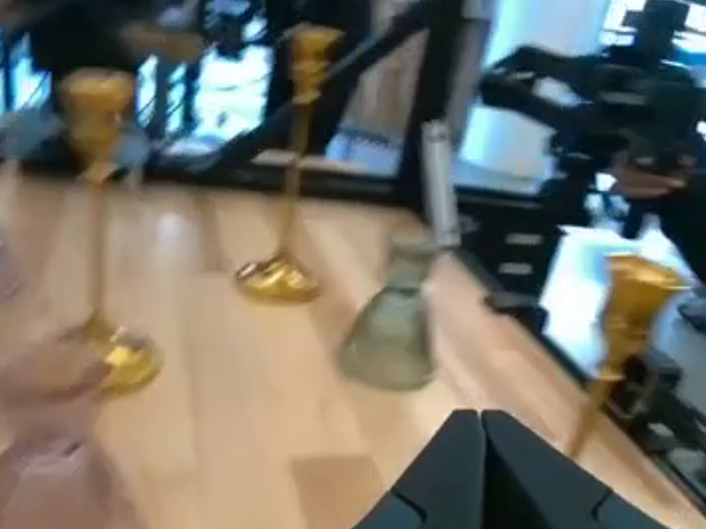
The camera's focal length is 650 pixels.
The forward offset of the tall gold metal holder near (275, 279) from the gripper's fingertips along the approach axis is 41.7 cm.
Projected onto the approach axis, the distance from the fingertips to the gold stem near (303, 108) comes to 41.7 cm.
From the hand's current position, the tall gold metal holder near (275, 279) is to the left.
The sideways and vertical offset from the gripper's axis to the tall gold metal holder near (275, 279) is 13.4 cm to the left and 8.4 cm down.
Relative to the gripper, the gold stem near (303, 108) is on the left.
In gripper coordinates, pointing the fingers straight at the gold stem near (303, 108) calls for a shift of 10.3 cm to the left and 5.0 cm up.
